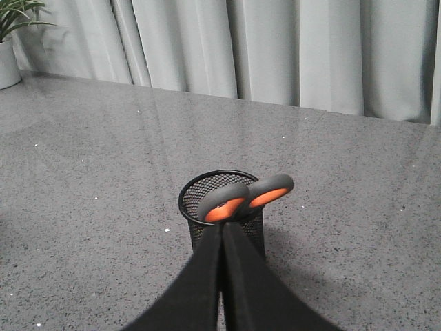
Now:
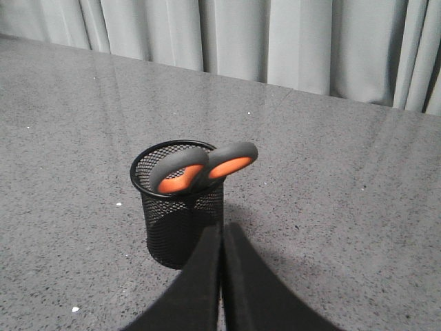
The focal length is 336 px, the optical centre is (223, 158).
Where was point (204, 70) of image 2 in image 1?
[239, 97]
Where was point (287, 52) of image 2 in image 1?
[318, 76]
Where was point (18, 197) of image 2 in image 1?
[78, 226]
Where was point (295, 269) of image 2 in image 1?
[337, 291]
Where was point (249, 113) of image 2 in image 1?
[283, 137]
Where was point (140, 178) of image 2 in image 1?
[187, 207]
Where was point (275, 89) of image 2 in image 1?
[309, 112]
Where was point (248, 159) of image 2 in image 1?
[285, 190]
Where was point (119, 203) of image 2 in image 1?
[167, 229]
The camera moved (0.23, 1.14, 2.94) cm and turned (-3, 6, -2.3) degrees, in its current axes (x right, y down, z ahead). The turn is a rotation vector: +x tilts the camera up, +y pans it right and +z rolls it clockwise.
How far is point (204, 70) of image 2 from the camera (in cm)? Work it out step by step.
Same point in image 1: (239, 97)
Lens distortion: small
Corrected for the turn = (239, 97) rotated by (3, -6, 2.3) degrees = (207, 79)
Shift in y = 79 − 70 = 9 px, too small to triangulate
Depth by eye ≈ 79.6 cm
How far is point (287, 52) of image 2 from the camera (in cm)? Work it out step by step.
Same point in image 1: (318, 76)
Lens distortion: small
Corrected for the turn = (318, 76) rotated by (3, -6, 2.3) degrees = (285, 62)
Shift in y = 62 − 52 = 10 px
Pixels from centre = 62 − 158 = -96 px
Depth = (focal length × move down − pixels from centre × move ahead) / shift = (336 × 1.14 − (-96) × 2.94) / 10 = (383.04 − (-282.24)) / 10 = 665.28 / 10 = 66.5 cm
